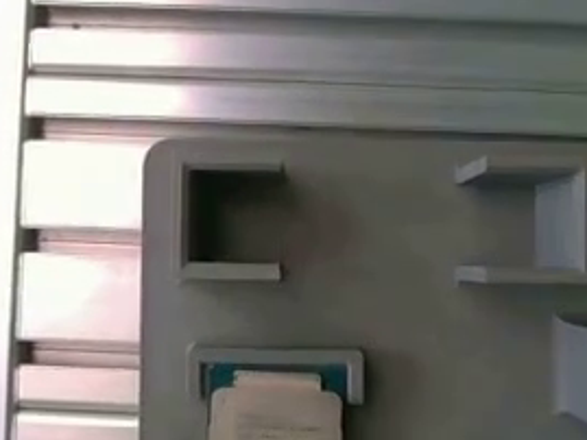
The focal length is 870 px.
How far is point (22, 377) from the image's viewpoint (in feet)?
0.990

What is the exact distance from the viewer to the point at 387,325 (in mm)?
299

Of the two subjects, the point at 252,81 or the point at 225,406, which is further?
the point at 252,81

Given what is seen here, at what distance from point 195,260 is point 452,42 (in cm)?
12.1

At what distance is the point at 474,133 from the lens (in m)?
0.310

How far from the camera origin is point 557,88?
0.311 meters

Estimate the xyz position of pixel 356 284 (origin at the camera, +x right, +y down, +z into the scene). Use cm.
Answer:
(2.1, 2.2, 29.9)

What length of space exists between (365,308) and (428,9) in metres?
0.108

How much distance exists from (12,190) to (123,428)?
0.093 meters

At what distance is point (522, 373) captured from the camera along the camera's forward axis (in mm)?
300

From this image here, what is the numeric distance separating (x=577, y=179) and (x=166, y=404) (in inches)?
5.99

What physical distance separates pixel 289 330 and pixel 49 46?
132 millimetres

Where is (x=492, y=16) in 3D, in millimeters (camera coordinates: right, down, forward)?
(70, -72, 311)

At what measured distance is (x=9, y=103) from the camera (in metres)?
0.304

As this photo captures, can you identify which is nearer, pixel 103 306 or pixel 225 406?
pixel 225 406

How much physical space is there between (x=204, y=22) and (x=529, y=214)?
13.2 cm

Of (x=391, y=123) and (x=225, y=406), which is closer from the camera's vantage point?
(x=225, y=406)

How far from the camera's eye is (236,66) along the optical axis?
1.011ft

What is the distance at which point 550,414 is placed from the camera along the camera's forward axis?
0.300 metres

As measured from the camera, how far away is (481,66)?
0.311 meters

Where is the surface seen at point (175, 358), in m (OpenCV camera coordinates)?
(-0.041, 0.047, 0.296)
